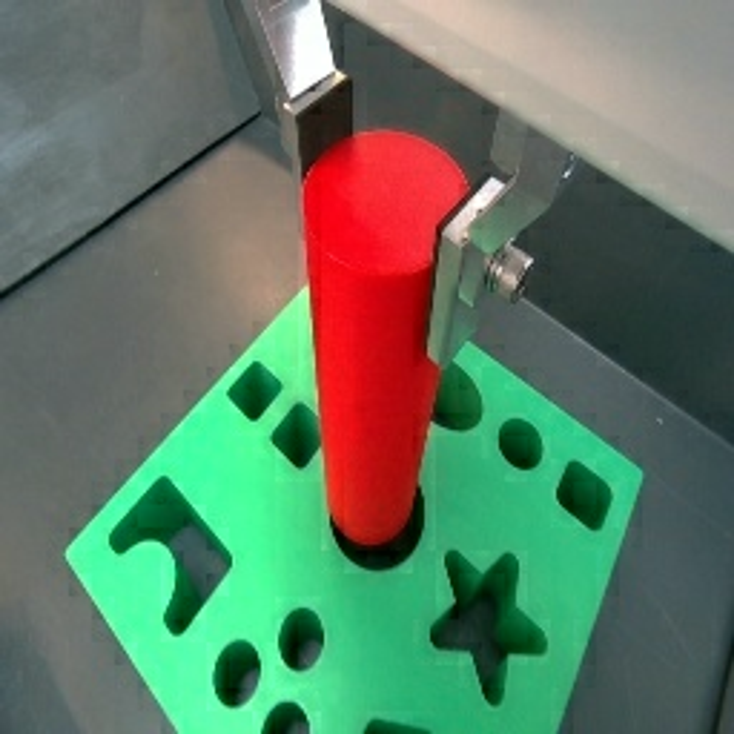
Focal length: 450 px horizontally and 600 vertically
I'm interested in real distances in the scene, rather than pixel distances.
Query: Distance of the spot at (293, 431) relative to the spot at (342, 282)?
Result: 176 mm
Query: does the spot at (612, 701) exceed 100 mm in distance from the camera
Result: yes
Query: If you measured from the camera, how much farther would the spot at (620, 319) be than the spot at (474, 523)?
Result: 94 mm
Query: Looking at this photo, what's the depth of the spot at (293, 431)?
Result: 290 mm
Query: Is it the case that the spot at (67, 445) is closer to the camera than the spot at (377, 78)?
Result: yes
